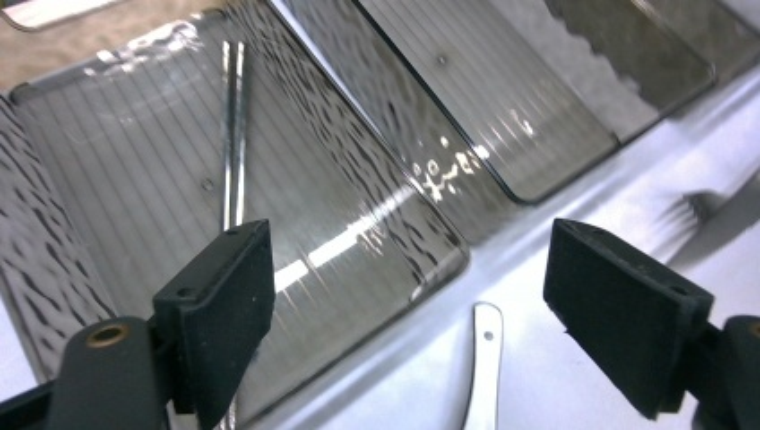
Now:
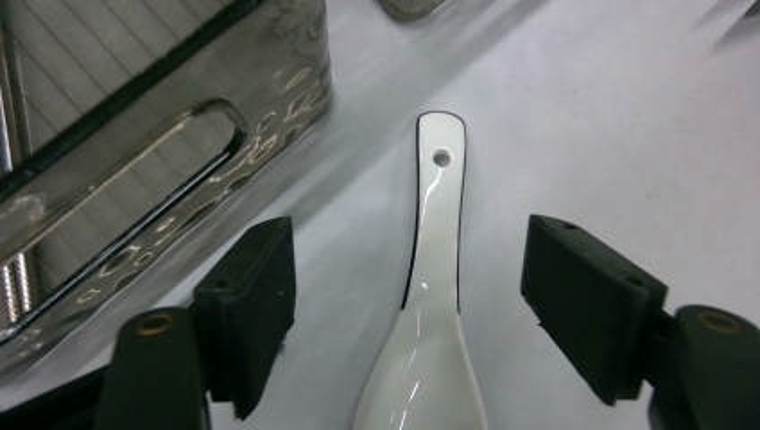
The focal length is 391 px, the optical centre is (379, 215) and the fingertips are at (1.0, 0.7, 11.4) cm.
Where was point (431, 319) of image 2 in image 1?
out of view
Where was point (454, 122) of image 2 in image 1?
[495, 311]
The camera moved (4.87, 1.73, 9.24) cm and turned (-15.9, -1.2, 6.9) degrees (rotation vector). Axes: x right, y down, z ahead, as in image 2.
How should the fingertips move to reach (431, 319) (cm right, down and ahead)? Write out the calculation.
Same point in image 1: out of view, so can't triangulate
Depth ~ 13.1 cm
Right of the camera = (x - centre x) * depth / focal length = (431 - 379) * 13.1 / 391 = 1.7 cm
Down from the camera = (y - centre y) * depth / focal length = (319 - 215) * 13.1 / 391 = 3.5 cm
Offset = (right, down, depth) - fingertips = (1.7, 3.5, 13.1) - (1.0, 0.7, 11.4) = (0.7, 2.8, 1.7) cm
If I closed now, would that point be between the fingertips? no
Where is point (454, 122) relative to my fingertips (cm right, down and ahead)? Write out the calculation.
Same point in image 1: (495, 311)
Lens distortion: small
Corrected for the turn = (495, 311) rotated by (15.9, 1.2, -6.9) degrees = (505, 186)
Shift in y = 186 - 122 = 64 px
Pixels from centre = 186 - 215 = -29 px
Depth = (focal length * move down - pixels from centre * move ahead) / shift = (391 * 1.73 - (-29) * 9.24) / 64 = (676.43 - (-267.96)) / 64 = 944.39 / 64 = 14.8 cm
Right of the camera = (x - centre x) * depth / focal length = (454 - 379) * 14.8 / 391 = 2.8 cm
Down from the camera = (y - centre y) * depth / focal length = (122 - 215) * 14.8 / 391 = -3.5 cm
Offset = (right, down, depth) - fingertips = (2.8, -3.5, 14.8) - (1.0, 0.7, 11.4) = (1.8, -4.2, 3.4) cm
If I closed now, would that point be between the fingertips? no
